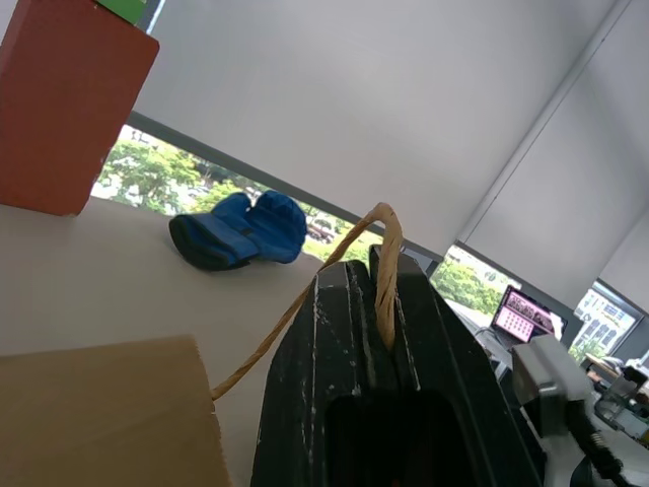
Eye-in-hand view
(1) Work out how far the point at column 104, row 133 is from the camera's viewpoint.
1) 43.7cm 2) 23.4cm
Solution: 1
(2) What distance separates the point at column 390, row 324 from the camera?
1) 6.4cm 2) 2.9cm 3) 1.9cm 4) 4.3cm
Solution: 1
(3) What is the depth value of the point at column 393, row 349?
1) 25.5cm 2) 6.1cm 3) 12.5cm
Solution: 2
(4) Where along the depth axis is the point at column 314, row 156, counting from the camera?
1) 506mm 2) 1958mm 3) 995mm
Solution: 3
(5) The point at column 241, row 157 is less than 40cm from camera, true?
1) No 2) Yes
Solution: 1
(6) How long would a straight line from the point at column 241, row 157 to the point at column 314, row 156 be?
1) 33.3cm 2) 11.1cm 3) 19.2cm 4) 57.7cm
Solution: 3
